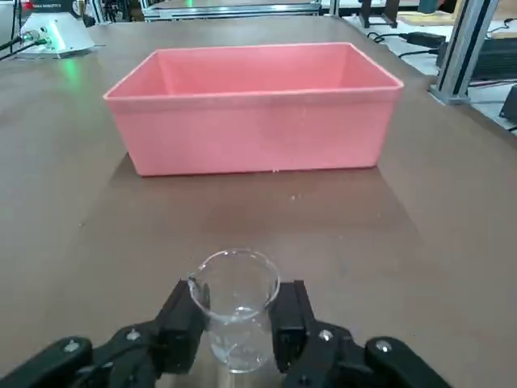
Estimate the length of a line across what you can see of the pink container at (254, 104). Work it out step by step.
Real span ~ 30.1 cm
Edges: (113, 114), (395, 103)
Span in pixels = sqrt((395 - 113)**2 + (114 - 103)**2) = 282 px
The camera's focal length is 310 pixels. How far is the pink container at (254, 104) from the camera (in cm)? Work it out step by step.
Depth = focal length * real span / span in pixels = 310 * 30.1 / 282 = 33.1 cm
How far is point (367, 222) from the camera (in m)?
0.310
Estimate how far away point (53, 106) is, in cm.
60.8
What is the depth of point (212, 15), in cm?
207.6
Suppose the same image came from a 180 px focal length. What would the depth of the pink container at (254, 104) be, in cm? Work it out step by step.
Depth = focal length * real span / span in pixels = 180 * 30.1 / 282 = 19.2 cm
